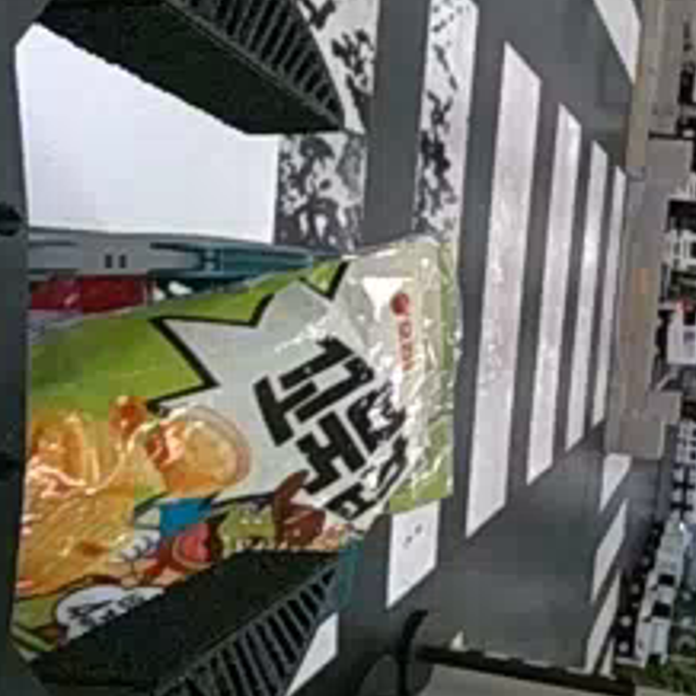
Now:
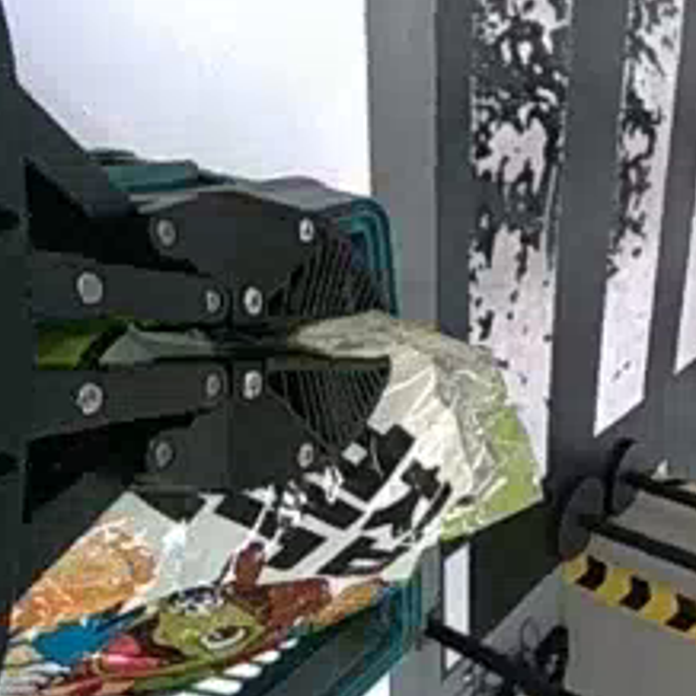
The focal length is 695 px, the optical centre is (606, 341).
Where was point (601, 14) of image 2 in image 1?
[388, 198]
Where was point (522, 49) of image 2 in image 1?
[317, 221]
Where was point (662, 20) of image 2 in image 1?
[444, 206]
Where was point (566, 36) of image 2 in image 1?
[358, 213]
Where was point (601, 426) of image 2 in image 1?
[394, 597]
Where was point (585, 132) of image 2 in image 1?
hidden
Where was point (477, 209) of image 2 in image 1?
hidden
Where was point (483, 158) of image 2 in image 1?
hidden
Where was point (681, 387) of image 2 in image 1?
[472, 553]
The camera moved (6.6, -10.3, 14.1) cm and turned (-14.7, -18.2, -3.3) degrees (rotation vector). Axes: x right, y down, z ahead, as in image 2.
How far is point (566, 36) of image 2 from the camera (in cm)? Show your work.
Match in image 1: (358, 213)
Lens distortion: small
Corrected for the turn = (358, 213) rotated by (14.7, 18.2, 3.3) degrees = (592, 19)
Disparity in x = 592 − 566 = 26 px
Pixels from centre = 592 − 606 = -14 px
Depth = (focal length × move right − pixels from centre × move ahead) ÷ disparity = (695 × 6.6 − (-14) × 14.1) ÷ 26 = (4587 − (-197.4)) ÷ 26 = 4784.4 ÷ 26 = 184.0 cm
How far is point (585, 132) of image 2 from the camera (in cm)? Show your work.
Match in image 1: hidden, so can't triangulate
Depth ≈ 204.2 cm
